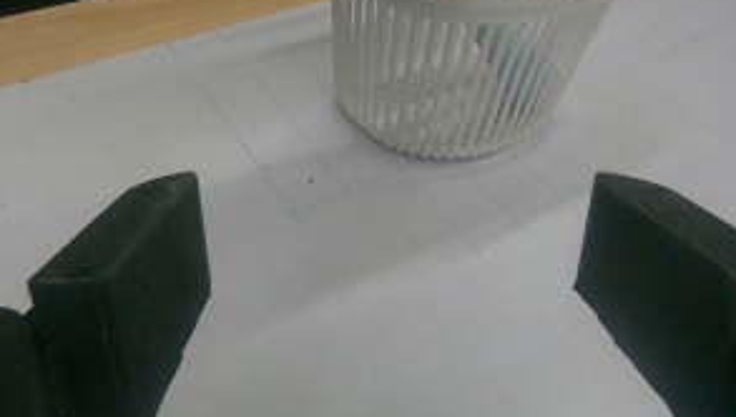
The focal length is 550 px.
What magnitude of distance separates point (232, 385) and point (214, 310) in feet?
0.108

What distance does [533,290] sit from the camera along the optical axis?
237 millimetres

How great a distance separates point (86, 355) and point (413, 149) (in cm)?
21.5

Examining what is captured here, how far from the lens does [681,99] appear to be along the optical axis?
1.129 ft

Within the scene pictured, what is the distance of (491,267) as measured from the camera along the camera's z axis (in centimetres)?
24.2

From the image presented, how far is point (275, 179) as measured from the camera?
0.263m

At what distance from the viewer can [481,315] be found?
226mm

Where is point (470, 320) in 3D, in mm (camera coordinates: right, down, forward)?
(43, 46, 223)

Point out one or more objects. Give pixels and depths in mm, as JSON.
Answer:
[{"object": "basket", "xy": [476, 43], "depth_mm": 224}, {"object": "blue handle", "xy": [508, 48], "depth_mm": 229}]

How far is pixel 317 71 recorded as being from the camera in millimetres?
322

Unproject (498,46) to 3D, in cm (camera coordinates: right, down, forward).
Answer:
(5.3, -6.6, 22.6)

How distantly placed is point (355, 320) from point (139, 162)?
0.434 feet

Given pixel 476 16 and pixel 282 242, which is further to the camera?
pixel 282 242

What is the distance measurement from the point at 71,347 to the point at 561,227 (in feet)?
0.765

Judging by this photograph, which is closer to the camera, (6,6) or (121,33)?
(121,33)

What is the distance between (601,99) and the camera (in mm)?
335

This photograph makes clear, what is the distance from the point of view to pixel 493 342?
0.713ft

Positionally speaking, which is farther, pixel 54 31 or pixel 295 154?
pixel 54 31
